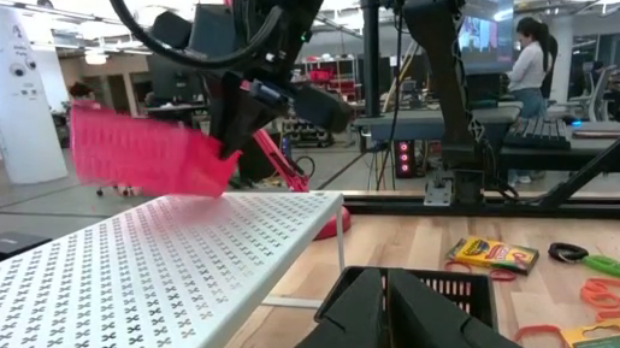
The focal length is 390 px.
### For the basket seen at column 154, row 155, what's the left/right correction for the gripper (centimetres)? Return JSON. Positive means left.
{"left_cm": 17.7}

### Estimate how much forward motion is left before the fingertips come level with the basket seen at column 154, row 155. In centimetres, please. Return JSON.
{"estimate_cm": 23.1}

